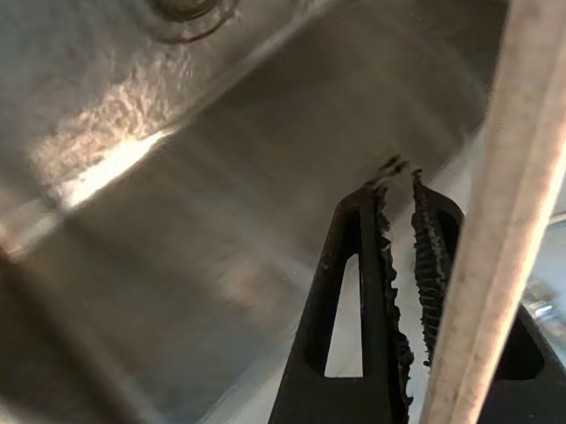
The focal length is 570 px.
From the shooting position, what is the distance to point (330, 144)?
462mm

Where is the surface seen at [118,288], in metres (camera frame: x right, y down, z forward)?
(-0.119, 0.056, 0.424)

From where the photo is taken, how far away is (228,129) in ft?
1.576

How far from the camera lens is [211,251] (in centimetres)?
42.9

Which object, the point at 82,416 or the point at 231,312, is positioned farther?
the point at 231,312

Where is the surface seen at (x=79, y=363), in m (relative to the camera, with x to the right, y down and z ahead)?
(-0.133, 0.100, 0.383)

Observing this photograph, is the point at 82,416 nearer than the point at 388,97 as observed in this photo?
Yes

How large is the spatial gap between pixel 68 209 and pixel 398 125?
270 mm

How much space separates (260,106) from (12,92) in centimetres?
18.5

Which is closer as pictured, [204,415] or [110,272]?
[204,415]

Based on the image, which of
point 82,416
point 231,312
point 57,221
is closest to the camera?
point 82,416

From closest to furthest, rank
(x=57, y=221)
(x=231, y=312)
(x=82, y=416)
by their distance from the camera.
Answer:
(x=82, y=416) < (x=231, y=312) < (x=57, y=221)

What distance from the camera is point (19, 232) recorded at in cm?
43.8

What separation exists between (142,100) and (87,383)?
214mm

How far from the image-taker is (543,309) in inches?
15.82

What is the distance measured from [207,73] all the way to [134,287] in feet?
0.615

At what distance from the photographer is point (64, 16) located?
386 millimetres

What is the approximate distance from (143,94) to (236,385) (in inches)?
9.20

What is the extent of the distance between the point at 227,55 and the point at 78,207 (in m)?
0.174

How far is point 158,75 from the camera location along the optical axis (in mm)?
457

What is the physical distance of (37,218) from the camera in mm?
445

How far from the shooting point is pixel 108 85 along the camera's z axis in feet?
1.418

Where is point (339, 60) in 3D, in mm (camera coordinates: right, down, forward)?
(50, -134, 504)
